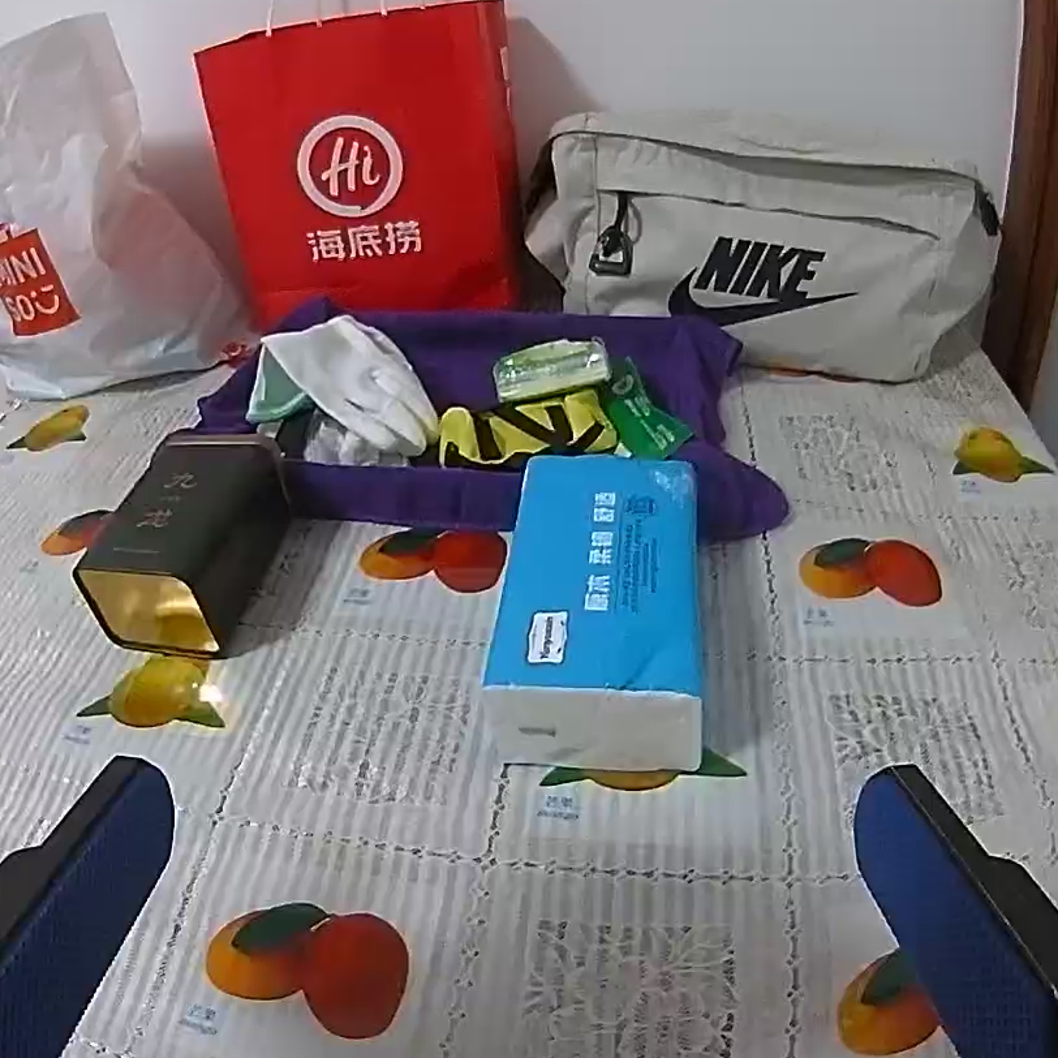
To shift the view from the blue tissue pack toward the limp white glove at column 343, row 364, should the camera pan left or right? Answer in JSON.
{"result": "left"}

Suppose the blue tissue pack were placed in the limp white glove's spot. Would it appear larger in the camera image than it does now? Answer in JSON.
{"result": "no"}

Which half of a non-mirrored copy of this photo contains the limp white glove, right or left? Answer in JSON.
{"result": "left"}

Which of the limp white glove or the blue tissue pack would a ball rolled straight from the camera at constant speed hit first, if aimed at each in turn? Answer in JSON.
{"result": "the blue tissue pack"}

